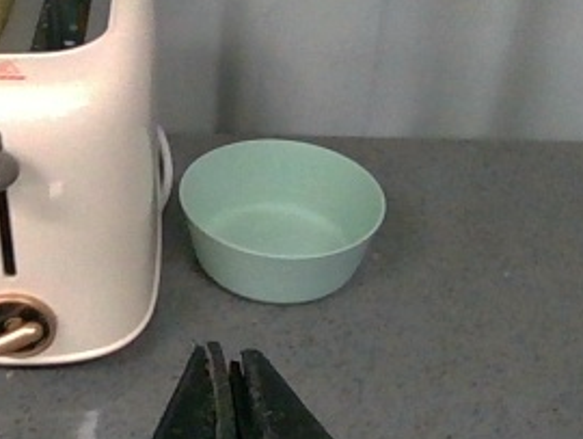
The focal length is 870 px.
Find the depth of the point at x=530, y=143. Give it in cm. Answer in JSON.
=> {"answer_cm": 70.3}
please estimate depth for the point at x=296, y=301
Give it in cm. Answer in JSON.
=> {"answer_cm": 49.7}
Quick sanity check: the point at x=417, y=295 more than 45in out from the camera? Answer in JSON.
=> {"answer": false}
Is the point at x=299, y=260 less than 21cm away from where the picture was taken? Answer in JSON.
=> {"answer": false}
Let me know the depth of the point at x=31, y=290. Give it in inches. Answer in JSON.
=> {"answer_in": 15.4}
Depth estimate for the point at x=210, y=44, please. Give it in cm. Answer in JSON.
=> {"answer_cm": 63.5}
